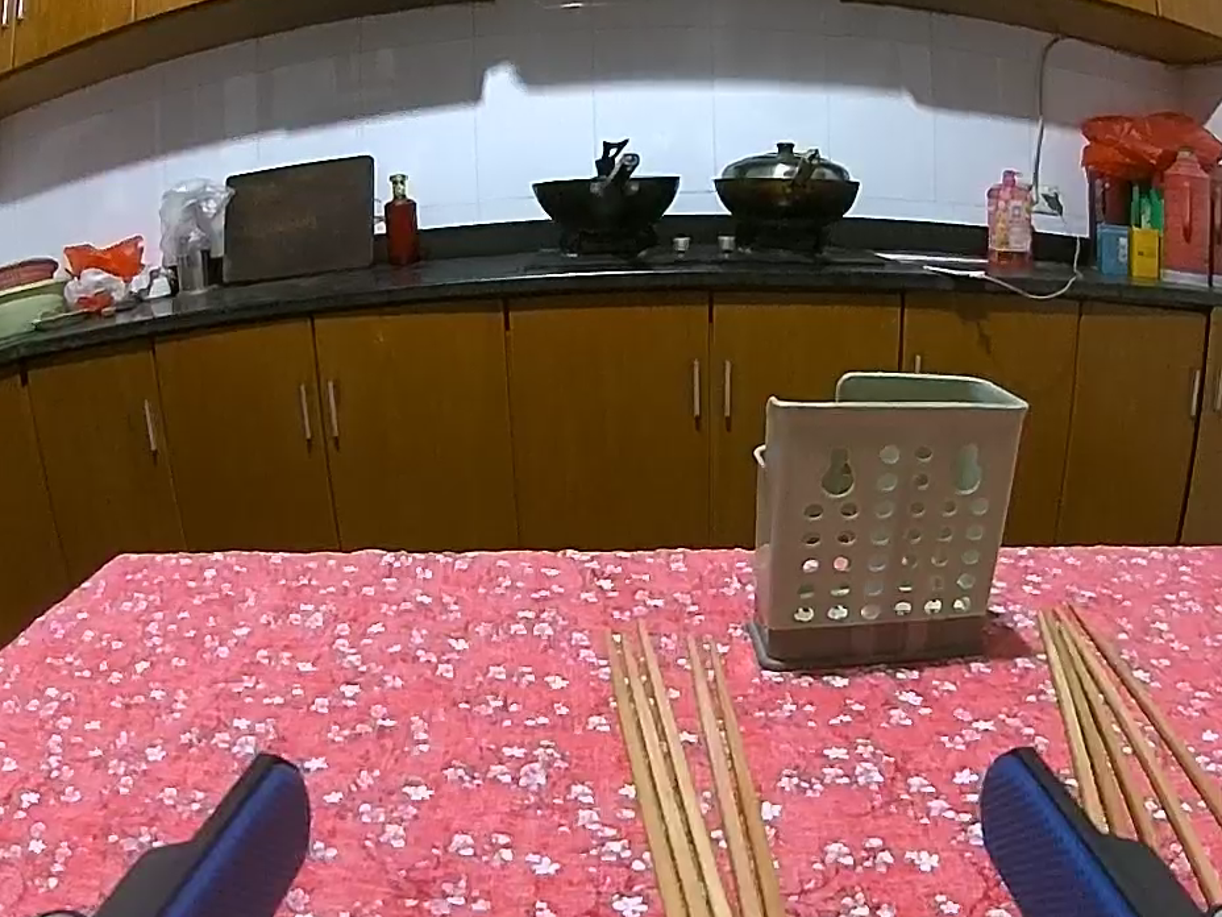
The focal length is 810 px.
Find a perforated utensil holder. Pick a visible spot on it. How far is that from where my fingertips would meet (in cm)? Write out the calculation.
Where the fingertips would meet: pixel (648, 748), depth ≈ 13.1 cm
Perforated utensil holder: pixel (884, 521), depth ≈ 38.8 cm
Ahead = object depth − fingertip depth = 38.8 − 13.1 = 25.7 cm
Right of the fingertips ≈ 11.6 cm
Down from the fingertips ≈ -4.3 cm
Straight-line distance = √(ahead² + right² + down²) = √(25.7² + 11.6² + (-4.3)²) = 28.5 cm
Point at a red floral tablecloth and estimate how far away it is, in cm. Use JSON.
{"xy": [389, 706], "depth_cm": 38.6}
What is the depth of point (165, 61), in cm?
163.7
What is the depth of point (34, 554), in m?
1.431
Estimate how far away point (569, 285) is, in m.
1.421
